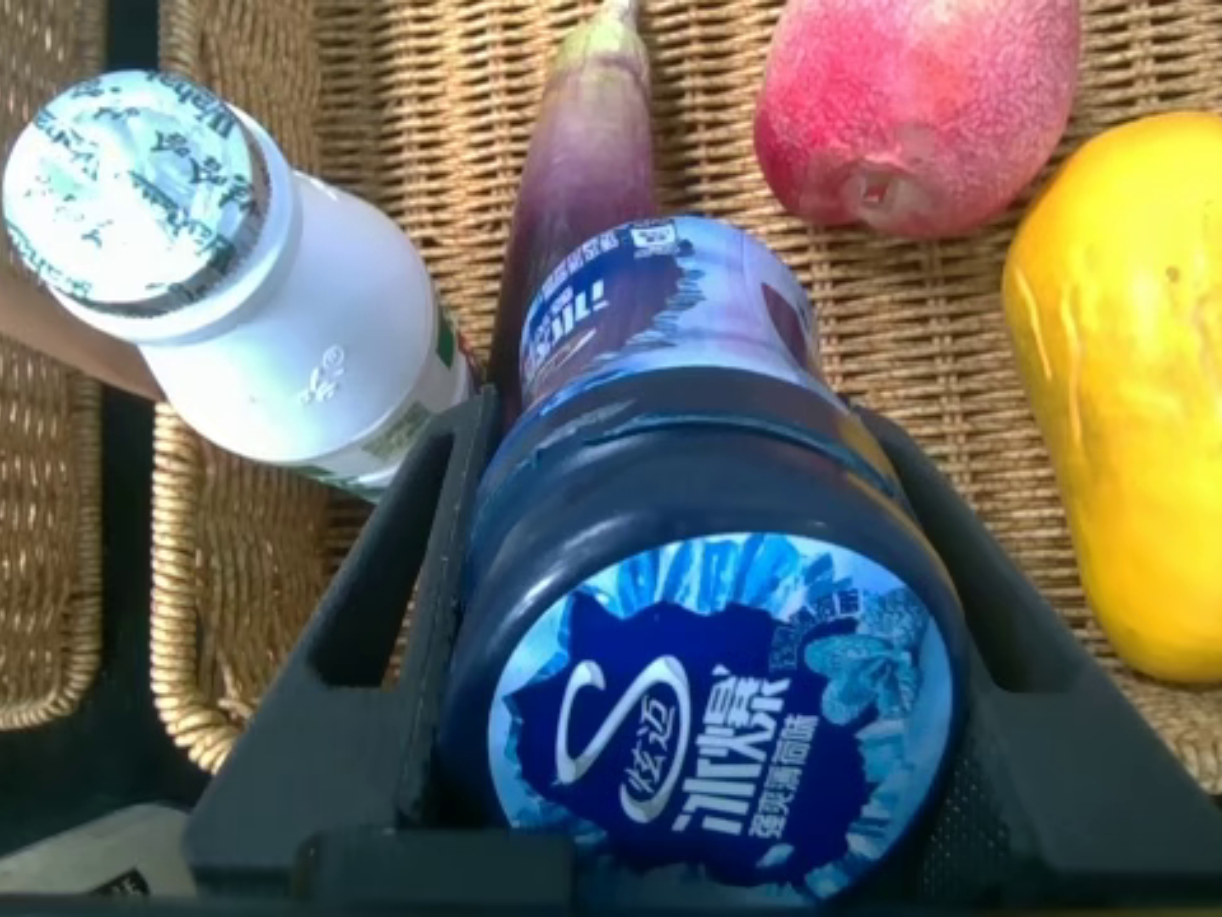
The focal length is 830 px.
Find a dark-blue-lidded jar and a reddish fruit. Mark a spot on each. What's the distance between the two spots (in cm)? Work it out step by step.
Dark-blue-lidded jar: at (709, 635), depth: about 6.9 cm
Reddish fruit: at (907, 103), depth: about 16.4 cm
Difference in the image plane: about 10.2 cm
Depth difference = 16.4 - 6.9 = 9.5 cm
Distance = sqrt(difference in the image plane^2 + depth difference^2) = sqrt(10.2^2 + 9.5^2) = 13.9 cm
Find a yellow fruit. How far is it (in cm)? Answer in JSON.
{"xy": [1202, 383], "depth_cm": 15.9}
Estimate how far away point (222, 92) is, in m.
0.210
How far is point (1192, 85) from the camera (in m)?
0.214
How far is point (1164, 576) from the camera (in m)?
0.165
